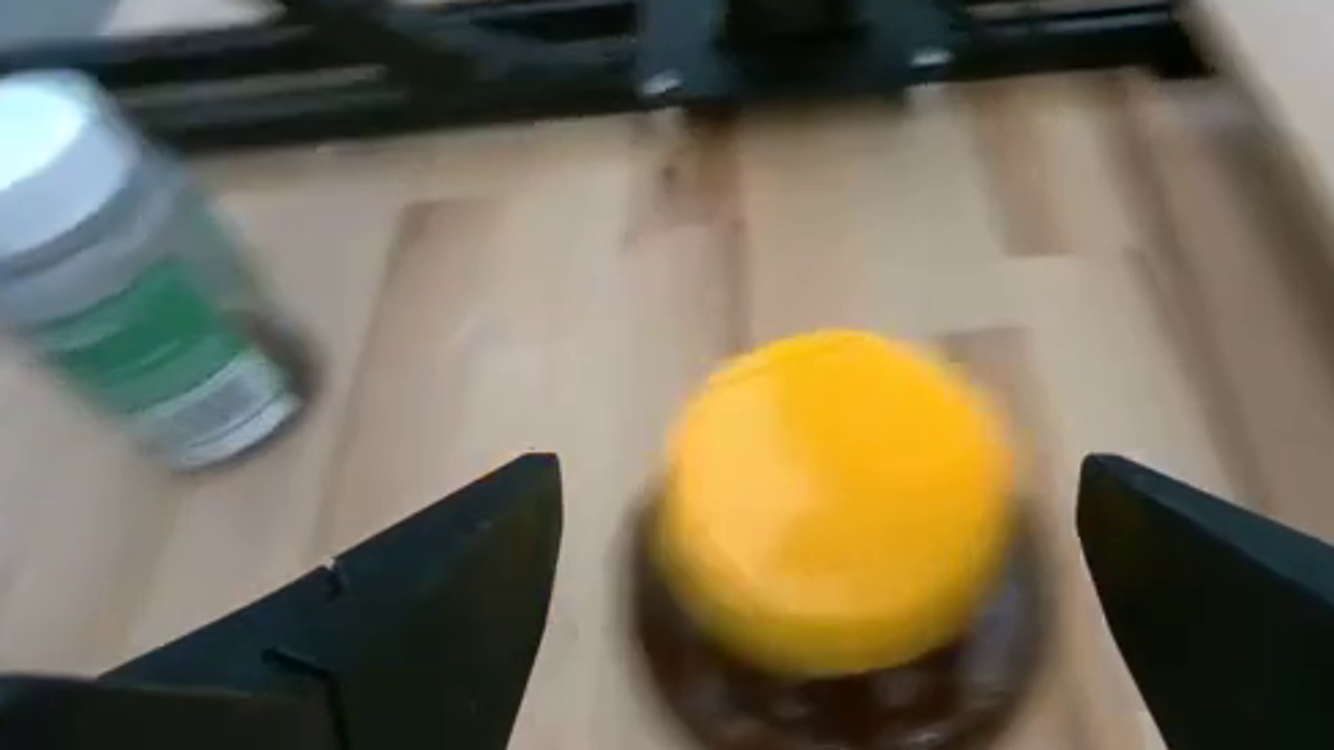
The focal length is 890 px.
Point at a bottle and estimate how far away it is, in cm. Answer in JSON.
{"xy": [72, 233], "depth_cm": 22.1}
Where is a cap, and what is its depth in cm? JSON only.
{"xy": [4, 167], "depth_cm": 21.3}
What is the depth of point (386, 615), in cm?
6.6
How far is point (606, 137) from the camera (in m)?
0.38
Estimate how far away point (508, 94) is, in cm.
37.9
